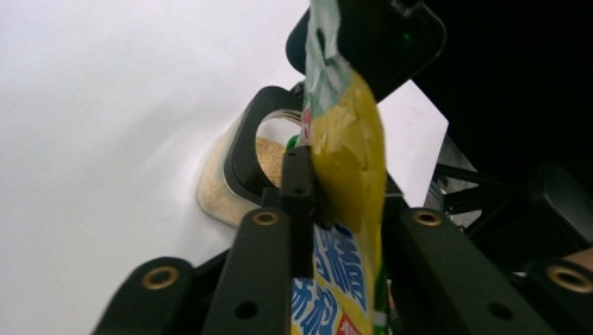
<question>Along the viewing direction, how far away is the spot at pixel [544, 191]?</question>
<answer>From the lens, the spot at pixel [544, 191] is about 33.0cm away.</answer>
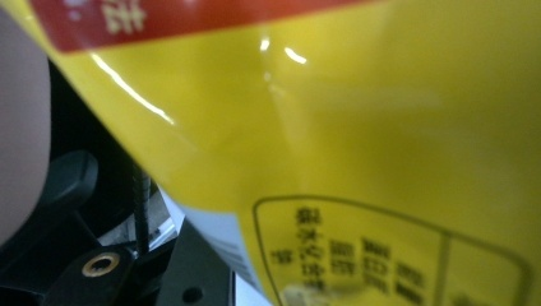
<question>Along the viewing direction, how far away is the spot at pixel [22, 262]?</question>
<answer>From the lens, the spot at pixel [22, 262] is about 24.8cm away.</answer>
